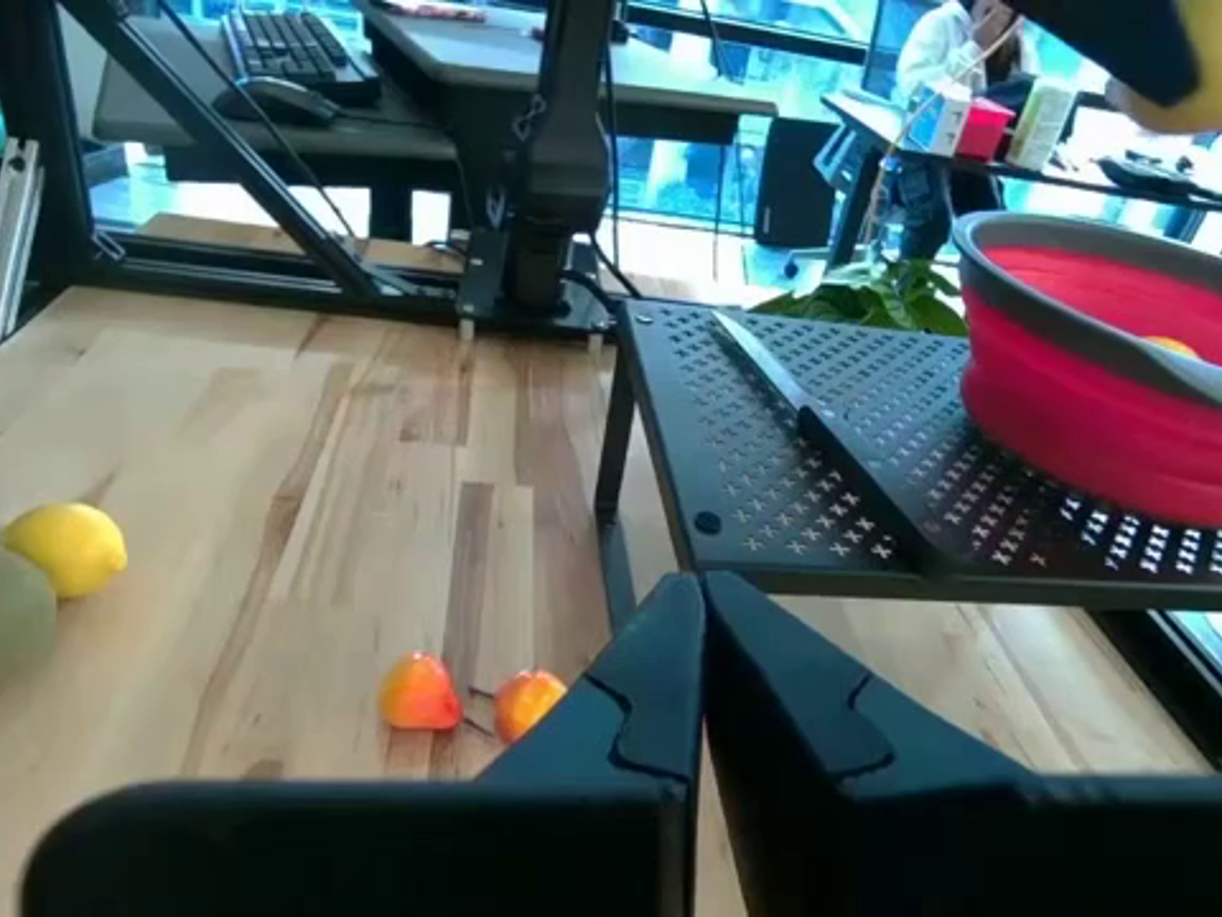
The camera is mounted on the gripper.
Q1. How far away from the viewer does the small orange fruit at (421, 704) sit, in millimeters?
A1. 347 millimeters

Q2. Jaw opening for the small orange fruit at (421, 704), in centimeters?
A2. 3.0 centimeters

